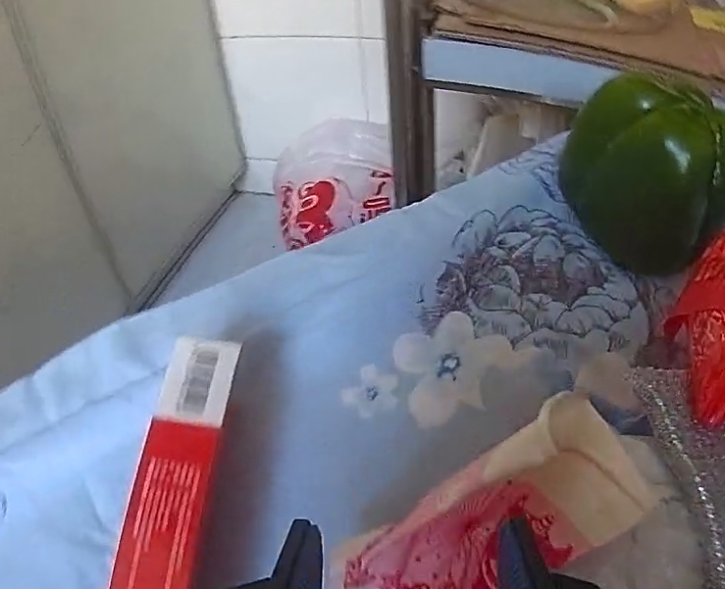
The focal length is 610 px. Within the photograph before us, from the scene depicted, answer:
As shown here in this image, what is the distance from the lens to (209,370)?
0.191 m

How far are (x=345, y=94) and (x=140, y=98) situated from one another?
1.066 ft

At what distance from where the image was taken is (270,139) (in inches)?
41.68

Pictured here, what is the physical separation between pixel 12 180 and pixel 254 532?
0.597 metres

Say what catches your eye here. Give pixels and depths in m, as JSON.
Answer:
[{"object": "floral-cloth counter", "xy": [320, 327], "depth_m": 0.246}, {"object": "crumpled red-and-white wrapper", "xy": [449, 551], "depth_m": 0.147}]

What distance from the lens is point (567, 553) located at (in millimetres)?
130

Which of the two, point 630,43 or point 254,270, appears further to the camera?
point 630,43

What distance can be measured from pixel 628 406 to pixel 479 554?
102mm

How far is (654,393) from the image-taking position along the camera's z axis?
0.505 feet

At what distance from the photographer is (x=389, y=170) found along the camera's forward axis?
32.90 inches

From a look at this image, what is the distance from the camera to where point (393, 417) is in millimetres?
219

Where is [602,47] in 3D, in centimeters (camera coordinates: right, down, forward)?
(15.9, -17.5, 36.9)

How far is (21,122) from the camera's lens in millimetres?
600

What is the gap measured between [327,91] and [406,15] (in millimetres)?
565

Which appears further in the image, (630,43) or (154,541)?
(630,43)

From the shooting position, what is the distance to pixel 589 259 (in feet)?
0.884

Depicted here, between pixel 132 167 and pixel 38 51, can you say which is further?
pixel 132 167

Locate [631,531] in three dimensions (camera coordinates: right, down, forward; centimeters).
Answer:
(6.7, 5.8, 13.2)
